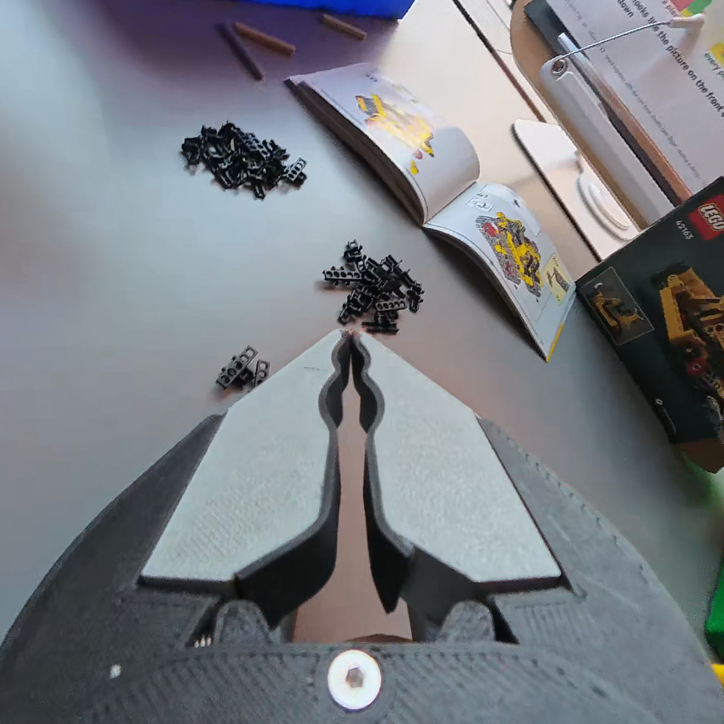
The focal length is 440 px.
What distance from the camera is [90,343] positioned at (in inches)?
5.74

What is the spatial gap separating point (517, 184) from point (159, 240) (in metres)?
0.321

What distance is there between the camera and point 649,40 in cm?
33.0

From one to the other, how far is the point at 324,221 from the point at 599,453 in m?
0.215

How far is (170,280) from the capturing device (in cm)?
17.2

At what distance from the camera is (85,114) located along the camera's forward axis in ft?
0.609

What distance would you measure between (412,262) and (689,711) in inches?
9.12

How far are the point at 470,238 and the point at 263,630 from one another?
260mm

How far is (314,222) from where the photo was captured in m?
0.231

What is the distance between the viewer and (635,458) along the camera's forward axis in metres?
0.293

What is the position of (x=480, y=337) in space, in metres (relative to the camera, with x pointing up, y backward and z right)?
(0.014, -0.262, 0.069)

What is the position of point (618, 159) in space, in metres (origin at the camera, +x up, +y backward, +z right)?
(0.146, -0.327, 0.184)

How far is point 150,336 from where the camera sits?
0.518 ft

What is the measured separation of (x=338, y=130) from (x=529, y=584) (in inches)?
10.86

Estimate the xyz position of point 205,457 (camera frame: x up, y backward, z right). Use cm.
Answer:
(-1.8, -8.4, -3.0)

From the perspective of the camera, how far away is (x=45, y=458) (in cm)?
12.5

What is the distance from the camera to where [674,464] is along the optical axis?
317 millimetres
